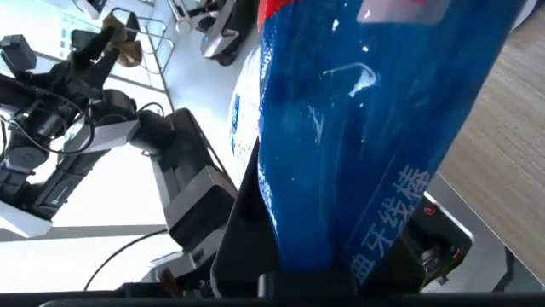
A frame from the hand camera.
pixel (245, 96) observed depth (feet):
0.5
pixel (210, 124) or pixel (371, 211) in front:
pixel (371, 211)
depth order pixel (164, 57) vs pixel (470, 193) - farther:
pixel (164, 57)
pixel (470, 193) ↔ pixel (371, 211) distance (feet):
1.2
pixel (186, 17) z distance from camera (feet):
6.1
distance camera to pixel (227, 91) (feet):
6.6
